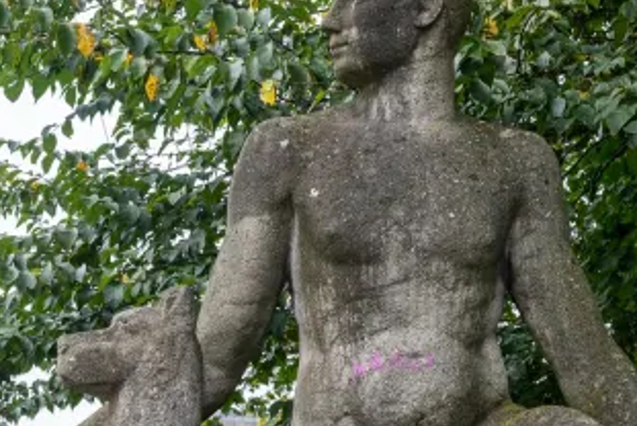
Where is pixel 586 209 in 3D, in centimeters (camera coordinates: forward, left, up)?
(1226, -195, 2)

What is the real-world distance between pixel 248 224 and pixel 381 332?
0.52m

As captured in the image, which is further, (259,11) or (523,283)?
(259,11)

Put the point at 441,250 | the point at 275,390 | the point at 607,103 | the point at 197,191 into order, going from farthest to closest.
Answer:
the point at 275,390 → the point at 197,191 → the point at 607,103 → the point at 441,250

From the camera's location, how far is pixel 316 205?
491 centimetres

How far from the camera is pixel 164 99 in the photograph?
9.28 meters

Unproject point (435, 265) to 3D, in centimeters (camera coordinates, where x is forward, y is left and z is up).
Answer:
(484, -33, -15)

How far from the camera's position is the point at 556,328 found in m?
4.93

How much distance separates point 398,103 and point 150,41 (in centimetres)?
357

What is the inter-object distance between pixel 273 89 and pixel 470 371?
362cm

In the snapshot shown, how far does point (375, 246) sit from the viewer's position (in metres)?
4.85

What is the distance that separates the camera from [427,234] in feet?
15.9

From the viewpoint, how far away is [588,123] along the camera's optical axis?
8130 millimetres

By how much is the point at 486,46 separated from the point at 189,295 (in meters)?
4.04

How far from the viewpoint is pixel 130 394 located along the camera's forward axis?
4.28 metres

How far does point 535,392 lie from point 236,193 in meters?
6.08

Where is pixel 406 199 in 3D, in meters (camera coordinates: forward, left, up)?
(4.86, -0.25, 0.04)

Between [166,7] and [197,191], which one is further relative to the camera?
[197,191]

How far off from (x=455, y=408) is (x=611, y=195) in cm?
716

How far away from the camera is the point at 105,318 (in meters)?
11.1

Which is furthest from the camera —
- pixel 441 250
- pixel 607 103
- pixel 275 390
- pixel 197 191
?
pixel 275 390

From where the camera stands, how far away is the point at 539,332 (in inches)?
196

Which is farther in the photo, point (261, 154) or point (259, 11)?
point (259, 11)
